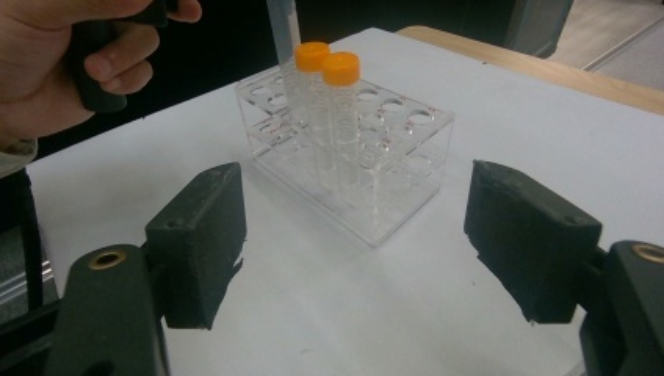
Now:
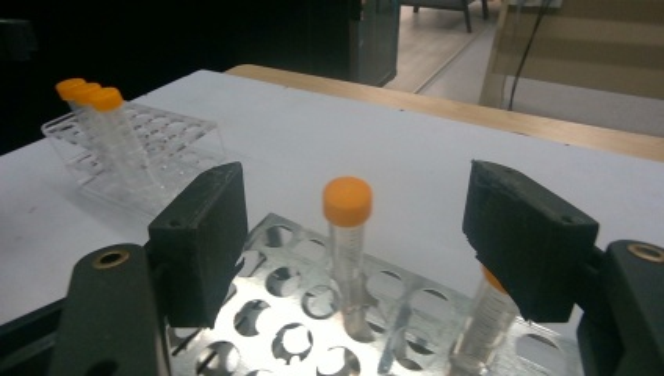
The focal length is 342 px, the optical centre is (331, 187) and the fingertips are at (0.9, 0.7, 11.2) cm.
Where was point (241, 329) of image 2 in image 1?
out of view
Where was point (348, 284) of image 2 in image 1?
out of view
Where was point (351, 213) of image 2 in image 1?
out of view
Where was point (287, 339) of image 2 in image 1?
out of view
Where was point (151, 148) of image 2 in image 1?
[368, 139]
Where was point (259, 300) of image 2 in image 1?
out of view
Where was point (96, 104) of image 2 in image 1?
[328, 73]
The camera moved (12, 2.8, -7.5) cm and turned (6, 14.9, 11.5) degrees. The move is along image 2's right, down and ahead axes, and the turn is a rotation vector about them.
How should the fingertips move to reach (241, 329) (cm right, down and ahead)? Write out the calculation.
In image 1: out of view, so can't triangulate
Depth: about 15.8 cm
Right of the camera = (x - centre x) * depth / focal length = (241 - 331) * 15.8 / 342 = -4.2 cm
Down from the camera = (y - centre y) * depth / focal length = (329 - 187) * 15.8 / 342 = 6.6 cm
Offset = (right, down, depth) - fingertips = (-4.2, 6.6, 15.8) - (0.9, 0.7, 11.2) = (-5.1, 5.9, 4.6) cm
Is that point where the fingertips would close? no
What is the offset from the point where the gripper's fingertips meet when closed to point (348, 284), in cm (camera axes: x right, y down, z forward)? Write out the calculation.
In image 1: out of view, so can't triangulate
Depth: about 17.0 cm
Right of the camera = (x - centre x) * depth / focal length = (348 - 331) * 17.0 / 342 = 0.8 cm
Down from the camera = (y - centre y) * depth / focal length = (284 - 187) * 17.0 / 342 = 4.8 cm
Offset = (right, down, depth) - fingertips = (0.8, 4.8, 17.0) - (0.9, 0.7, 11.2) = (-0.1, 4.1, 5.8) cm
Is that point where the fingertips would close? no
